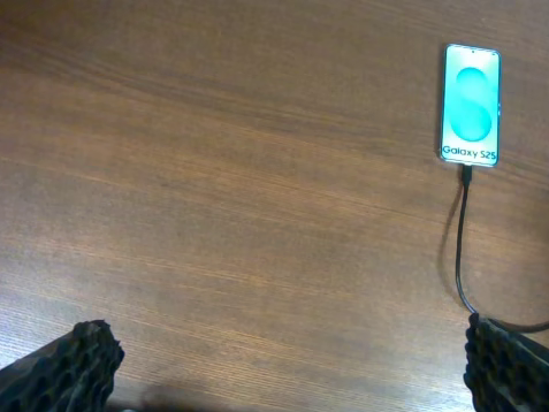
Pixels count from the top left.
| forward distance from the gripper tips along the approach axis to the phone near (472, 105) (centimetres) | 38 |
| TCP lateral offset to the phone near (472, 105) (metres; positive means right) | 0.21 |
